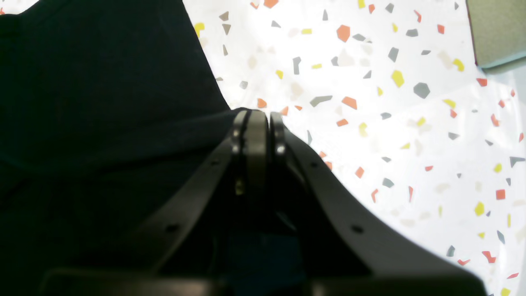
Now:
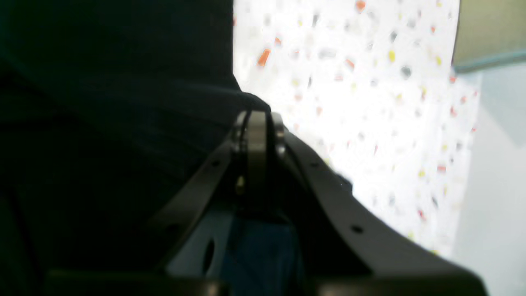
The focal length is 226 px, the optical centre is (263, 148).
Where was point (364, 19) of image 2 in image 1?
[353, 46]
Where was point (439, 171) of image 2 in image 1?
[498, 197]
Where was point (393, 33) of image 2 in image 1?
[393, 48]
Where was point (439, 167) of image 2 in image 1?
[498, 193]
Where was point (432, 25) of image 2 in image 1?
[439, 24]
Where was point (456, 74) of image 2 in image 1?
[485, 74]
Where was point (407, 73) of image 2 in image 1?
[425, 89]
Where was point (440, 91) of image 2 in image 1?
[472, 99]
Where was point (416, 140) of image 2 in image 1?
[459, 168]
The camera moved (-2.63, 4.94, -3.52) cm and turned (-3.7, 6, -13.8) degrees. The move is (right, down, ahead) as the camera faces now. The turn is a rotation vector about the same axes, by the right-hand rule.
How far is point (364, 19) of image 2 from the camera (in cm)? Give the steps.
Match in image 1: (353, 46)
Lens distortion: small
With the camera's turn undone = (353, 46) rotated by (3.7, -6, 13.8) degrees = (352, 54)
Disparity in y = 54 - 19 = 35 px
Pixels from centre = 54 - 148 = -94 px
Depth = (focal length * move down - pixels from centre * move ahead) / disparity = (226 * 4.94 - (-94) * (-3.52)) / 35 = (1116.44 - 330.88) / 35 = 785.56 / 35 = 22.4 cm
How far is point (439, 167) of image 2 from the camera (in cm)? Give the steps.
Match in image 1: (498, 193)
Lens distortion: small
With the camera's turn undone = (498, 193) rotated by (3.7, -6, 13.8) degrees = (437, 221)
Disparity in y = 221 - 167 = 54 px
Pixels from centre = 221 - 148 = 73 px
Depth = (focal length * move down - pixels from centre * move ahead) / disparity = (226 * 4.94 - 73 * (-3.52)) / 54 = (1116.44 - (-256.96)) / 54 = 1373.4 / 54 = 25.4 cm
